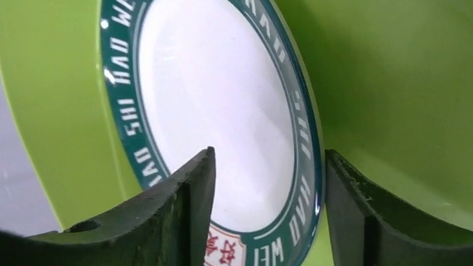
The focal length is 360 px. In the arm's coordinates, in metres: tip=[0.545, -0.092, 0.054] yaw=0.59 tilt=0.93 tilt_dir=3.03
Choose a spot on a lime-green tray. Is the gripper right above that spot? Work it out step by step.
Lime-green tray: pixel (455, 5)
Going straight down, the gripper lands at: (292, 147)
Error right in the picture ≈ 0.056 m
Error up in the picture ≈ 0.062 m
Picture right, in the arm's axes = (cos(yaw), sin(yaw)) = (cos(0.59), sin(0.59)) = (0.831, 0.556)
Picture up, in the arm's axes = (-sin(yaw), cos(yaw)) = (-0.556, 0.831)
Move = error right × picture right + error up × picture up = 0.056 × (0.831, 0.556) + 0.062 × (-0.556, 0.831) = (0.012, 0.083) m
Target = tip + move = (0.545, -0.092) + (0.012, 0.083) = (0.557, -0.009) m
Distance to move = √(0.012² + 0.083²) = 0.084 m
Lined up (within 0.02 m)? 0.084 ≥ 0.02, so no
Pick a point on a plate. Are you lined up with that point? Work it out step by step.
Plate: pixel (206, 79)
Going straight down, the gripper lands at: (292, 147)
Error right in the picture ≈ -0.068 m
Error up in the picture ≈ 0.018 m
Picture right, in the arm's axes = (cos(yaw), sin(yaw)) = (cos(0.59), sin(0.59)) = (0.831, 0.556)
Picture up, in the arm's axes = (-sin(yaw), cos(yaw)) = (-0.556, 0.831)
Move = error right × picture right + error up × picture up = -0.068 × (0.831, 0.556) + 0.018 × (-0.556, 0.831) = (-0.067, -0.023) m
Target = tip + move = (0.545, -0.092) + (-0.067, -0.023) = (0.478, -0.115) m
Distance to move = √((-0.067)² + (-0.023)²) = 0.071 m
Lined up (within 0.02 m)? 0.071 ≥ 0.02, so no
